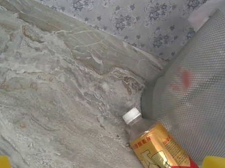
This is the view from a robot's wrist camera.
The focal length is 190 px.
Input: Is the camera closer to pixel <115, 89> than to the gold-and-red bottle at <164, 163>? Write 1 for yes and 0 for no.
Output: 0
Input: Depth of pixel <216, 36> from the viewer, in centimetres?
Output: 26.6 cm
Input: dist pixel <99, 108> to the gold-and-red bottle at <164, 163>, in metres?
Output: 0.145 m
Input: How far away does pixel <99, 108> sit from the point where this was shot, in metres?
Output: 0.360 m
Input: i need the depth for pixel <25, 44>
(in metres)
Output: 0.363 m
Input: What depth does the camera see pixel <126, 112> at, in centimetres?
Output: 38.4 cm
